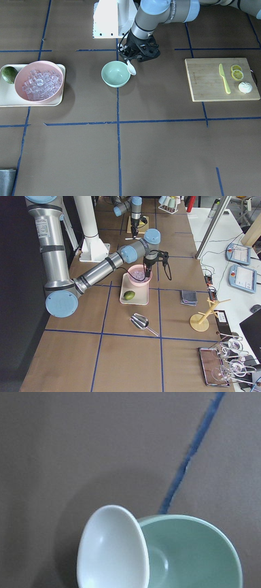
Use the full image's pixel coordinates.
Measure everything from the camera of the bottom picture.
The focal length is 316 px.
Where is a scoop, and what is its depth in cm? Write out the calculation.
Position in the image: (112, 570)
Edges: (77, 581), (148, 581)
Apparent size = 148 - 77 = 71 px
Physical size ≈ 3.5 cm
Depth = focal length * physical size / apparent size = 316 * 3.5 / 71 = 15.6 cm
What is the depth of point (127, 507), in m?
0.29
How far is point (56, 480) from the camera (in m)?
0.27
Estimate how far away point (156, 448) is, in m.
0.29
